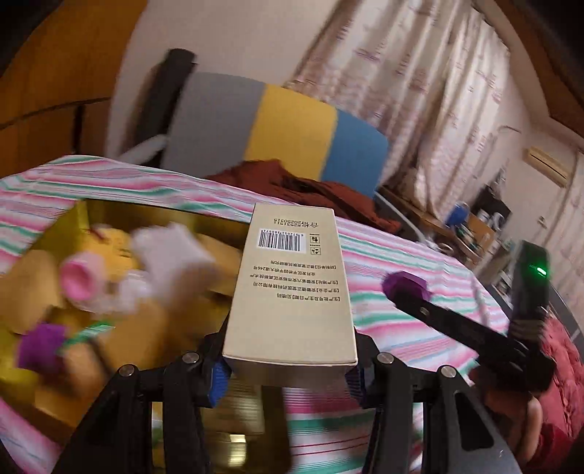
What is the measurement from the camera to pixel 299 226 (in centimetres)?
11.2

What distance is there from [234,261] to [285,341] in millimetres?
182

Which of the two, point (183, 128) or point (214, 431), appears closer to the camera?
point (214, 431)

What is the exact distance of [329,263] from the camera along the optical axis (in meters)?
0.097

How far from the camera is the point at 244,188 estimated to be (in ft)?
1.918

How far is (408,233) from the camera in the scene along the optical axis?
0.937 metres

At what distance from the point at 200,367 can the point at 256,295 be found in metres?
0.035

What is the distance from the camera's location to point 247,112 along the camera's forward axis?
0.839 metres

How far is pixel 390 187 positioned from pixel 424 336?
55.00 inches

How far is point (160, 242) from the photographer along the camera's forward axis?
0.690ft

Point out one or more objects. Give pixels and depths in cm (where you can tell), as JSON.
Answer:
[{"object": "cluttered shelf", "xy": [475, 226], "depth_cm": 173.5}, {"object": "gold box", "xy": [153, 215], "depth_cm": 25.1}, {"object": "red-brown garment", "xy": [292, 182], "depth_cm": 68.6}, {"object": "beige carton", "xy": [292, 288], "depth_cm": 8.6}, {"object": "purple packet", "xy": [40, 345]}]

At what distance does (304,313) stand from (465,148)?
6.600 feet

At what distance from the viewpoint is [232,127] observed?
33.52 inches

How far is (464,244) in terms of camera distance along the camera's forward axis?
150.6 centimetres

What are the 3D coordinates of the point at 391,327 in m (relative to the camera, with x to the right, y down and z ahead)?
(0.152, 0.105, 0.288)

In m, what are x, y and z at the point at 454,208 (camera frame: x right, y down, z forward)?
(1.586, -0.435, 1.659)

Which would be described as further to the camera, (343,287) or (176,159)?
(176,159)
